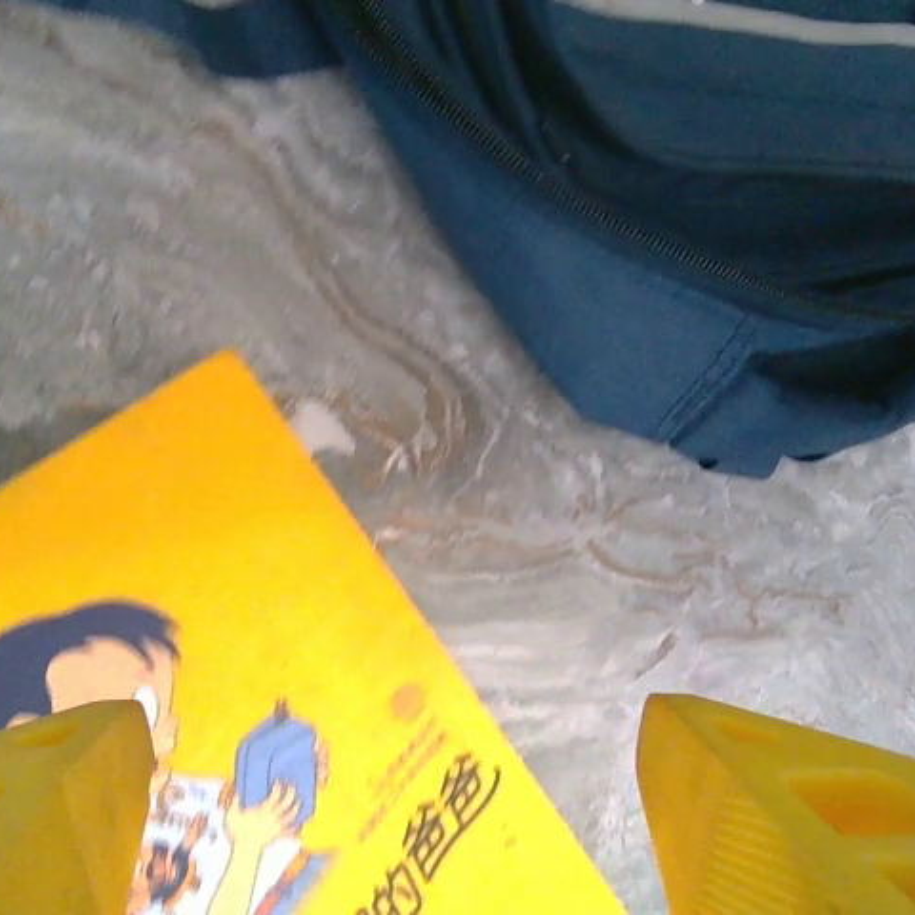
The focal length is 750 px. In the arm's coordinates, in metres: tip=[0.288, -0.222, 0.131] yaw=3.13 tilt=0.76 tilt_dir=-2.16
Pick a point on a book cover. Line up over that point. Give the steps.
Book cover: at (182, 630)
Going straight down, the gripper lands at: (203, 664)
Offset right in the image ≈ -0.006 m
Offset up in the image ≈ 0.009 m
Image right, in the arm's axes = (cos(yaw), sin(yaw)) = (cos(3.13), sin(3.13)) = (-1.000, 0.012)
Image up, in the arm's axes = (-sin(yaw), cos(yaw)) = (-0.012, -1.000)
Move = offset right × image right + offset up × image up = -0.006 × (-1.000, 0.012) + 0.009 × (-0.012, -1.000) = (0.006, -0.009) m
Goal = tip + move = (0.288, -0.222) + (0.006, -0.009) = (0.294, -0.231) m
Distance to move = √(0.006² + (-0.009)²) = 0.011 m
Lined up before moving (within 0.02 m)? 0.011 < 0.02, so yes
